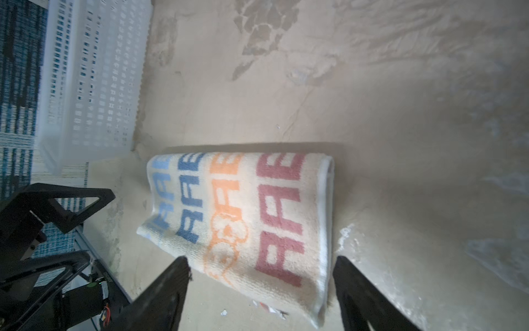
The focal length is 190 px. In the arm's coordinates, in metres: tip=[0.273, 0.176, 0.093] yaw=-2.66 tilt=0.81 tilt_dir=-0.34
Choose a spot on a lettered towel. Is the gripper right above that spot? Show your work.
Lettered towel: at (243, 208)
Where the gripper would land: (307, 238)
Offset right in the image ≈ -0.063 m
Offset up in the image ≈ 0.017 m
Image right, in the arm's axes = (cos(yaw), sin(yaw)) = (cos(-2.66), sin(-2.66)) = (-0.886, -0.463)
Image up, in the arm's axes = (-sin(yaw), cos(yaw)) = (0.463, -0.886)
Move = offset right × image right + offset up × image up = -0.063 × (-0.886, -0.463) + 0.017 × (0.463, -0.886) = (0.064, 0.014) m
New position = tip + move = (0.273, 0.176) + (0.064, 0.014) = (0.337, 0.190) m
Distance to move = √(0.064² + 0.014²) = 0.066 m
Lined up (within 0.02 m)? 0.066 ≥ 0.02, so no
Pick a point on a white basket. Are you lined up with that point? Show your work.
White basket: at (98, 31)
Where the gripper would land: (307, 238)
Offset right in the image ≈ -0.285 m
Offset up in the image ≈ 0.249 m
Image right, in the arm's axes = (cos(yaw), sin(yaw)) = (cos(-2.66), sin(-2.66)) = (-0.886, -0.463)
Image up, in the arm's axes = (-sin(yaw), cos(yaw)) = (0.463, -0.886)
Move = offset right × image right + offset up × image up = -0.285 × (-0.886, -0.463) + 0.249 × (0.463, -0.886) = (0.368, -0.089) m
New position = tip + move = (0.273, 0.176) + (0.368, -0.089) = (0.641, 0.087) m
Distance to move = √(0.368² + (-0.089)²) = 0.379 m
Lined up (within 0.02 m)? 0.379 ≥ 0.02, so no
